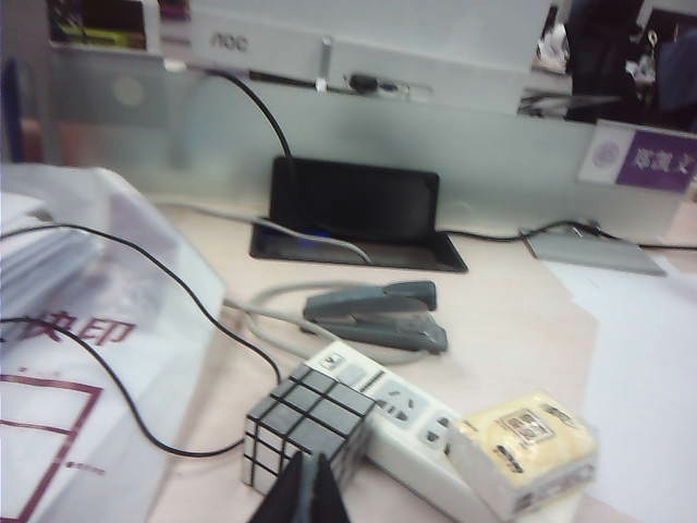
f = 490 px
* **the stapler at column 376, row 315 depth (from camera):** 0.441 metres
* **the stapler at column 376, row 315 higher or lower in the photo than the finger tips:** Higher
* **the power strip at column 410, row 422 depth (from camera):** 0.325 metres
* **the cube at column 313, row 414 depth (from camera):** 0.289 metres
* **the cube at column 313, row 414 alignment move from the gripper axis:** Left: 0.018 metres; down: 0.139 metres
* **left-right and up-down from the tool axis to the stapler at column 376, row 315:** Right: 0.023 metres; down: 0.176 metres
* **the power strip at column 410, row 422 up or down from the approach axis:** Down
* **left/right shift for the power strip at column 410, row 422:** Right: 0.042 metres
